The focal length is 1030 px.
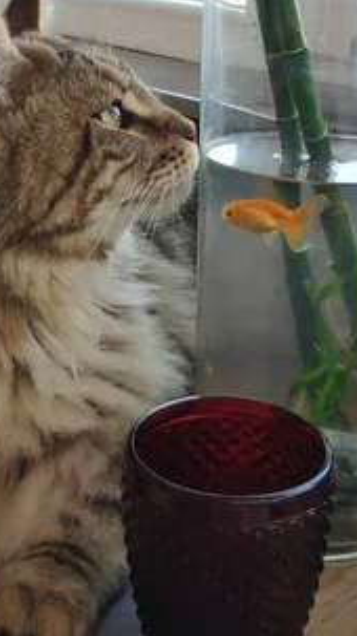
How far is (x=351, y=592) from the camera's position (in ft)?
2.49

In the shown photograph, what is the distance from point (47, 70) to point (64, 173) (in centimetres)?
9

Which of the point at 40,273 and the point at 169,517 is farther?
the point at 40,273

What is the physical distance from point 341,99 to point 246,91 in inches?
3.1

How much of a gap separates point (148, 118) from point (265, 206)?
0.61 feet

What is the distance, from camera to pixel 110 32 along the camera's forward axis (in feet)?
5.35

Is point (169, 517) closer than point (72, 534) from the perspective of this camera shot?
Yes

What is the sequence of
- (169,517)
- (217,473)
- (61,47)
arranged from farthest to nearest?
(61,47), (217,473), (169,517)

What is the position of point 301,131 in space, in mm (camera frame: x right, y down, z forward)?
(91, -137, 753)

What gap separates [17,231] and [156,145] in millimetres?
161

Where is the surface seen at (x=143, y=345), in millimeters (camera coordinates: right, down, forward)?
(-30, 23, 903)

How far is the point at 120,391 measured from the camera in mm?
862

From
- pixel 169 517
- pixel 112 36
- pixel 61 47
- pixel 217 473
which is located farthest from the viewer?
pixel 112 36

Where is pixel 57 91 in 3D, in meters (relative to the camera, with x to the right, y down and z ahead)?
(-0.10, -0.18, 0.81)

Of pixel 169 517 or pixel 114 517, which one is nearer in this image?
pixel 169 517

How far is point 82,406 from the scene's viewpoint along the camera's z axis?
83cm

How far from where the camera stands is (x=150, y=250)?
3.27 feet

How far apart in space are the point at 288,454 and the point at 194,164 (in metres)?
0.30

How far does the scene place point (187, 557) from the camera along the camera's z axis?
0.62 metres

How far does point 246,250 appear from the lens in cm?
81

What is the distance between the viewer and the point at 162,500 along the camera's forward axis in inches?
24.2

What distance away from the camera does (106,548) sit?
79cm

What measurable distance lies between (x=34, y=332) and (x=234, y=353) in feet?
0.53
